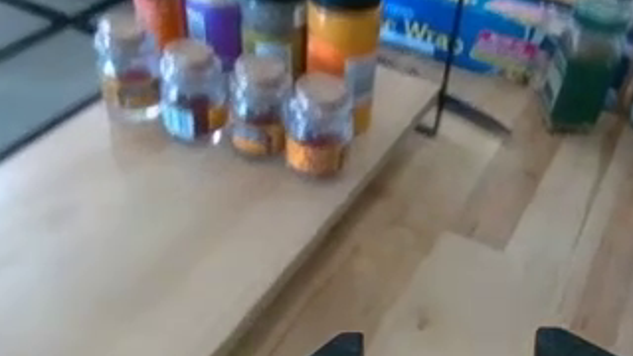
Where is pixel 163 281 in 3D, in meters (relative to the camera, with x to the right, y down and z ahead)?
(-0.080, 0.055, 0.345)

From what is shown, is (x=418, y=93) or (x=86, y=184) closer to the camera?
(x=86, y=184)

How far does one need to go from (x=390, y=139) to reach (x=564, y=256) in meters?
0.147

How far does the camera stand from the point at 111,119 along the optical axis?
45.6 cm

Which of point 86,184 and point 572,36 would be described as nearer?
point 86,184

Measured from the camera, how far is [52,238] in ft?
1.205

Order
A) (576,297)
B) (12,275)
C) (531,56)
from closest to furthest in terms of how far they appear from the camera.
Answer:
(12,275) < (576,297) < (531,56)

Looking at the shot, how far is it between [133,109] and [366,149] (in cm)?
15.9

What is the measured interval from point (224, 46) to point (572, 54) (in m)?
0.271

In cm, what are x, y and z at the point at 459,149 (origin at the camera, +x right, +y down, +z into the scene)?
(11.9, -2.3, 52.5)

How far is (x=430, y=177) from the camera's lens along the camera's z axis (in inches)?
19.49

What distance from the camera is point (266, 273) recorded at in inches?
13.85

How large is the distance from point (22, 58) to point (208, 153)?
1978 mm

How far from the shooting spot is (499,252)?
0.432 metres

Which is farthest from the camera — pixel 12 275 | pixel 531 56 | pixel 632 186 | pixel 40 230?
pixel 531 56

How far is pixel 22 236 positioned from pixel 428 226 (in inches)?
9.99

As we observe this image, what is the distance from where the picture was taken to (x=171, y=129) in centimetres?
43.3

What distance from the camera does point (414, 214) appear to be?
46.1cm

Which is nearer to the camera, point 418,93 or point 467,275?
point 467,275

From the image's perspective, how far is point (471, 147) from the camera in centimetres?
52.8

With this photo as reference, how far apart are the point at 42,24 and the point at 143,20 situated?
6.979 feet

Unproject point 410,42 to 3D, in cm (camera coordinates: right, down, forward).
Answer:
(9.4, -13.2, 64.1)

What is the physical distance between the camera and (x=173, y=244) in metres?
0.367
